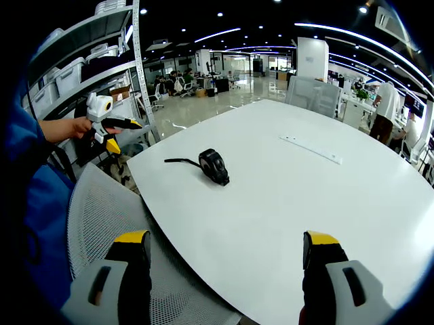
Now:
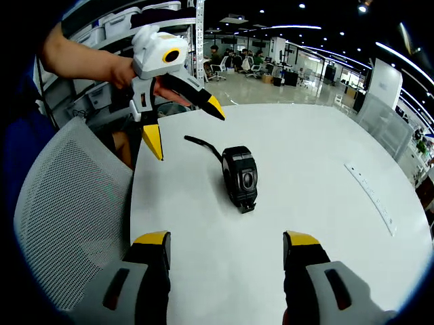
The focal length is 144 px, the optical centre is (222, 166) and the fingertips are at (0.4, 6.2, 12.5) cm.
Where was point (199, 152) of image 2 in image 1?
[180, 166]
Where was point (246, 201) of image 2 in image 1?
[223, 177]
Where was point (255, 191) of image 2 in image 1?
[225, 170]
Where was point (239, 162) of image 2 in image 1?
[211, 156]
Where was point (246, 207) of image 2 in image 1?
[224, 181]
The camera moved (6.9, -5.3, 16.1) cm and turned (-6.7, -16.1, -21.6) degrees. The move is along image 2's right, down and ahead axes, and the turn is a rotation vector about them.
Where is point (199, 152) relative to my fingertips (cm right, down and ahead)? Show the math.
Same point in image 1: (180, 166)
Lens distortion: small
With the camera's turn undone = (180, 166) rotated by (6.7, 16.1, 21.6) degrees = (226, 142)
Parallax in x = 226 - 199 = 27 px
Pixels from centre = 226 - 222 = 4 px
Depth = (focal length · move right - pixels from centre · move ahead) / parallax = (144 · 6.9 - 4 · 16.1) / 27 = (993.6 - 64.4) / 27 = 929.2 / 27 = 34.4 cm
Right of the camera ≈ -5.7 cm
Down from the camera ≈ -3.5 cm
Offset = (right, down, depth) - fingertips = (-5.7, -3.5, 34.4) - (0.4, 6.2, 12.5) = (-6.1, -9.7, 21.9) cm
Would closing now pinch that exact spot? no
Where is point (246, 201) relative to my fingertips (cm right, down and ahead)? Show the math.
Same point in image 1: (223, 177)
Lens distortion: small
With the camera's turn undone = (223, 177) rotated by (6.7, 16.1, 21.6) degrees = (262, 168)
Parallax in y = 168 - 201 = -33 px
Pixels from centre = 168 - 166 = 2 px
Depth = (focal length · move down - pixels from centre · move ahead) / parallax = (144 · (-5.3) - 2 · 16.1) / (-33) = (-763.2 - 32.2) / (-33) = -795.4 / (-33) = 24.1 cm
Right of the camera ≈ 4.1 cm
Down from the camera ≈ 6.1 cm
Offset = (right, down, depth) - fingertips = (4.1, 6.1, 24.1) - (0.4, 6.2, 12.5) = (3.7, -0.1, 11.6) cm
Would closing now pinch that exact spot? no
